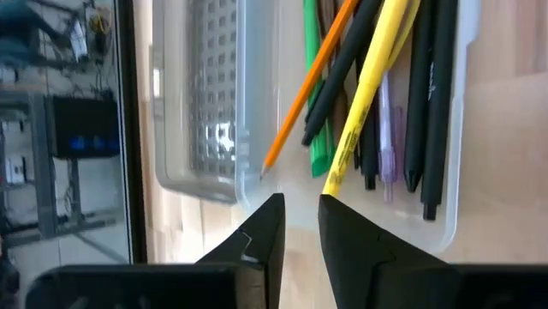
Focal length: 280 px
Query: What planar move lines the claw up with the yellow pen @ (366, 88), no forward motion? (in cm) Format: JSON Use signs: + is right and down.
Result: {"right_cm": 3.8, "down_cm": -3.9}
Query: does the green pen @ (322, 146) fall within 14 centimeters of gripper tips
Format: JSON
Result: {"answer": true}
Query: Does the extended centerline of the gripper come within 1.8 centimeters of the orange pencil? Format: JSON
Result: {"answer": false}
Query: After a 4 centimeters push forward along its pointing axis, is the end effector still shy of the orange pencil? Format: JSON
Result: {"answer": true}
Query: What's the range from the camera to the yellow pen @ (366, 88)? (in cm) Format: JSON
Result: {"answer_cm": 14.9}
